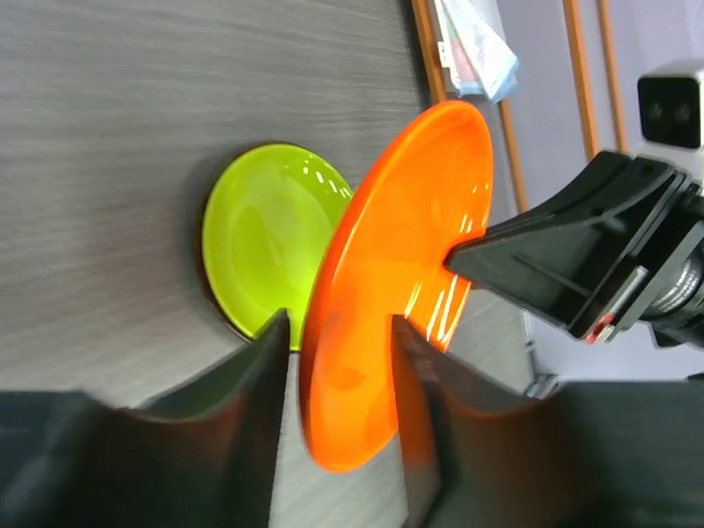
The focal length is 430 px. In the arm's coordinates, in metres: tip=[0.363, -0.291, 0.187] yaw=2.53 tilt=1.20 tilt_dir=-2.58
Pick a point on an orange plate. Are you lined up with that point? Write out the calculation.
Orange plate: at (421, 202)
Going straight down, the gripper lands at: (326, 319)
Gap right in the picture ~ 0.054 m
Gap up in the picture ~ 0.054 m
Picture right, in the arm's axes = (cos(yaw), sin(yaw)) = (cos(2.53), sin(2.53)) = (-0.819, 0.574)
Picture up, in the arm's axes = (-sin(yaw), cos(yaw)) = (-0.574, -0.819)
Move = gap right * picture right + gap up * picture up = 0.054 * (-0.819, 0.574) + 0.054 * (-0.574, -0.819) = (-0.075, -0.013) m
New position = tip + move = (0.363, -0.291) + (-0.075, -0.013) = (0.288, -0.304) m
Distance to move = sqrt((-0.075)**2 + (-0.013)**2) = 0.076 m
Lined up (within 0.02 m)? 0.076 >= 0.02, so no
